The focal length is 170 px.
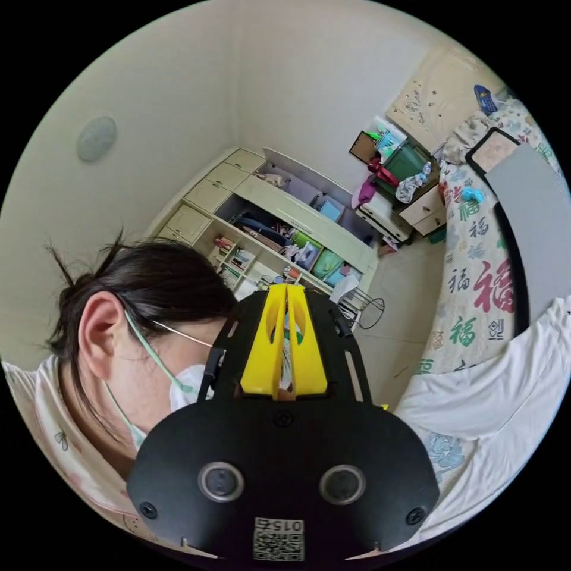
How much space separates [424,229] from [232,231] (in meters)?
2.57

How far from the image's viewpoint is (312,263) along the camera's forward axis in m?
2.40

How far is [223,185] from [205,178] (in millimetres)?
408

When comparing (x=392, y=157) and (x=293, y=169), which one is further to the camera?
(x=293, y=169)

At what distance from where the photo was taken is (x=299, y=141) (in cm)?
188.3

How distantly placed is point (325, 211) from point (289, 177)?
0.91 metres

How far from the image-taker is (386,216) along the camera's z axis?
70.72 inches

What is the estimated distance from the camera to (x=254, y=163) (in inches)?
97.46

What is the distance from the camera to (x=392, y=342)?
1425 millimetres

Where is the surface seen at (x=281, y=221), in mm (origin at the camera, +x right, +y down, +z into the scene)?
(-89, -1120, 2519)

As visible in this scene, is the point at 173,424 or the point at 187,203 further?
the point at 187,203

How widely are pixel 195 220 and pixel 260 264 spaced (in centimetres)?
128.9

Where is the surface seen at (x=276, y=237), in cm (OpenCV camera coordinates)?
(-14.8, -83.1, 245.9)

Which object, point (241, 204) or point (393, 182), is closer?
point (393, 182)

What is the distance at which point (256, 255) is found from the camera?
2.66 m

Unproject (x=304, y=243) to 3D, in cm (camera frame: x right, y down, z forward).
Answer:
(27.6, -75.2, 250.4)

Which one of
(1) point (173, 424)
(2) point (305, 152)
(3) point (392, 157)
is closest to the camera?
(1) point (173, 424)

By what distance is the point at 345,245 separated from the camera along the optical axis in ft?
7.97

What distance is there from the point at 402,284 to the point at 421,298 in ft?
1.35

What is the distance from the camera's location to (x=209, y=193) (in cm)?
231.0

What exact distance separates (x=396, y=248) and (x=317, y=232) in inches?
47.70

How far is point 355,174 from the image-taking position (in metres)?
1.95

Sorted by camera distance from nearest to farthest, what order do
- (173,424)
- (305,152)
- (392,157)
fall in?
(173,424)
(392,157)
(305,152)
